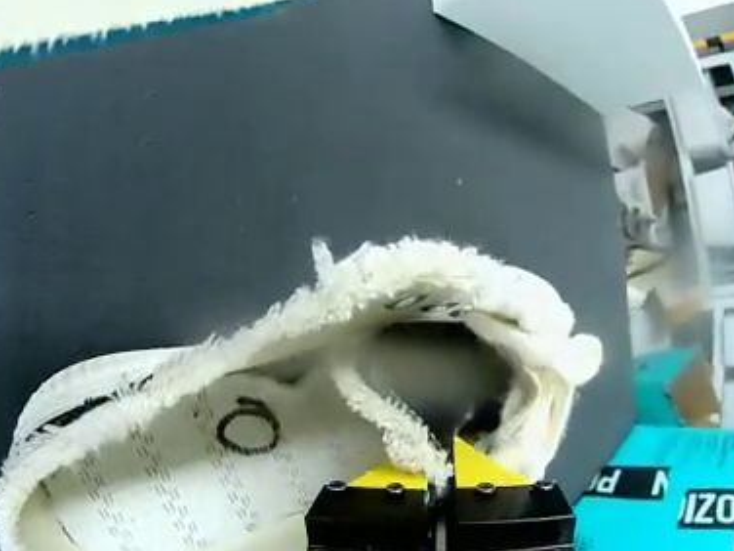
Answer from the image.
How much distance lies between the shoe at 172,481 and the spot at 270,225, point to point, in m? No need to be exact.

0.11

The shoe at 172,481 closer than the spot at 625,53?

Yes.

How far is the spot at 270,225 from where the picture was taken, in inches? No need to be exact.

7

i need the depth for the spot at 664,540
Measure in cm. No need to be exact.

20

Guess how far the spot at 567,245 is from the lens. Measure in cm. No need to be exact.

32

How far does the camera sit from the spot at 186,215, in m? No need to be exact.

0.15

